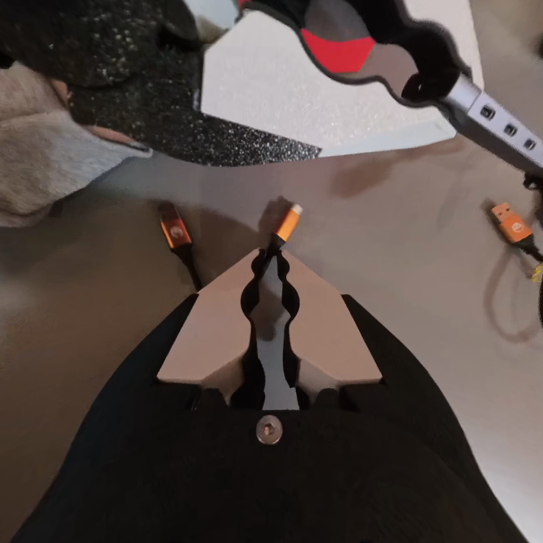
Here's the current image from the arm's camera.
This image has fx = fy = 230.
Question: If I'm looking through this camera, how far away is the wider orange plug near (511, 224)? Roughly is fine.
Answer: Roughly 7 inches from the viewpoint.

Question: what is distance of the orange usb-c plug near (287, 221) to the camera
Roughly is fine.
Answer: I'd say 6 inches.

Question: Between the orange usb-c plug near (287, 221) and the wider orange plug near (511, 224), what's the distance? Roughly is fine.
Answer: approx 7 inches

